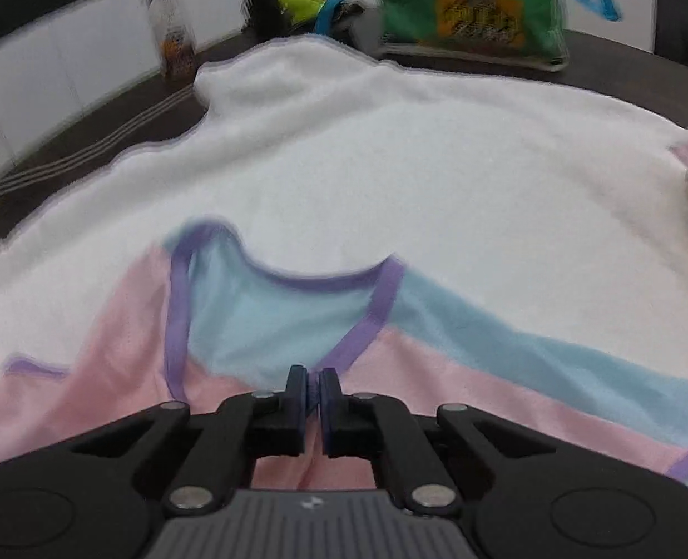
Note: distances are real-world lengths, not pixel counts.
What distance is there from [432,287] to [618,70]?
567mm

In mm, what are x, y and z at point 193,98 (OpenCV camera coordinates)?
(-201, -248, 502)

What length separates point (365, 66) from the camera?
1.451 feet

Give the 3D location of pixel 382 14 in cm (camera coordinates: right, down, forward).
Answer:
(6.5, -39.6, 53.1)

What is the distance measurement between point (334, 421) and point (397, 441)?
21 millimetres

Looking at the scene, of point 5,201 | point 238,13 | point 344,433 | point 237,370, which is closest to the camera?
point 344,433

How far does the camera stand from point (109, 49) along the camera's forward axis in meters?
1.52

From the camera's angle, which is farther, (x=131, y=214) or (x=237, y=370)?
(x=131, y=214)

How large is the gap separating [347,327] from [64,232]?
26.3cm

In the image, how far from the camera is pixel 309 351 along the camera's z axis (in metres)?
0.21

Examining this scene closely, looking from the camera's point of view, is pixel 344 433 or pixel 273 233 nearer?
pixel 344 433

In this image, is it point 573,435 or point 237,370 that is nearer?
point 573,435

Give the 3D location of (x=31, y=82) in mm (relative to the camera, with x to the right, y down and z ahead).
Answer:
(-1320, -854, 1254)

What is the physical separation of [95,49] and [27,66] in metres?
0.36

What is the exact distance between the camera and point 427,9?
0.49 metres

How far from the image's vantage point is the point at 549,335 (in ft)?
0.65

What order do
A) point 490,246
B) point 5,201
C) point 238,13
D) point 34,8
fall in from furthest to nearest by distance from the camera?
point 238,13 → point 34,8 → point 5,201 → point 490,246

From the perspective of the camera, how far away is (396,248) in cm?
25.6

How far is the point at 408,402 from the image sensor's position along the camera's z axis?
0.588 ft

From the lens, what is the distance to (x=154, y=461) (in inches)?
2.59

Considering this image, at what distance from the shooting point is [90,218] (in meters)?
0.31

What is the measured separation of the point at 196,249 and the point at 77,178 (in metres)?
0.27
